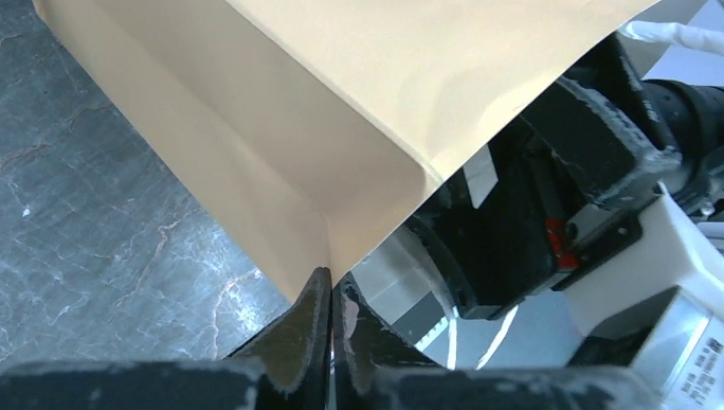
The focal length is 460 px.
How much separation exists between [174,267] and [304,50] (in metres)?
0.25

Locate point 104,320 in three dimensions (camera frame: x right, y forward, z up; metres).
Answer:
(-0.170, 0.289, -0.076)

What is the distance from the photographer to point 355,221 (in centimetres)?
13.3

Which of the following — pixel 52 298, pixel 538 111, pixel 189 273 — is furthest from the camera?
pixel 189 273

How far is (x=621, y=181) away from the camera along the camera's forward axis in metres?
0.12

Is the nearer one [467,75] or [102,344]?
[467,75]

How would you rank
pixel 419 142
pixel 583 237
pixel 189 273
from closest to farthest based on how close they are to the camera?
pixel 419 142, pixel 583 237, pixel 189 273

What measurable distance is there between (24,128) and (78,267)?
89 mm

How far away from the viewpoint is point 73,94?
0.27 meters

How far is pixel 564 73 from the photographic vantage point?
13.3 cm

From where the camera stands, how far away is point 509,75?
121 mm

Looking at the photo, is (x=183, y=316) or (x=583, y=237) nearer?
(x=583, y=237)

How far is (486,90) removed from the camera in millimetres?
119

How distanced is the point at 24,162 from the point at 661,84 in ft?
1.06

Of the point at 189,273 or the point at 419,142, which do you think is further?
the point at 189,273

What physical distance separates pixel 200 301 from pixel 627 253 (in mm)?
279

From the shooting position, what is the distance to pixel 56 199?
0.886 feet

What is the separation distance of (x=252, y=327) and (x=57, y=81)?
21.9 cm

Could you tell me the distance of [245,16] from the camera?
122mm

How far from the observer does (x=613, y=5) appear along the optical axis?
13.3cm

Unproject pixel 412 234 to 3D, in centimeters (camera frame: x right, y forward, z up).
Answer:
(2.4, 22.1, -1.4)

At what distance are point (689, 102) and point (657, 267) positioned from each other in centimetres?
7.5

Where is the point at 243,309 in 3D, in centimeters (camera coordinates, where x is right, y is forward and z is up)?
(-9.3, 35.4, -8.3)
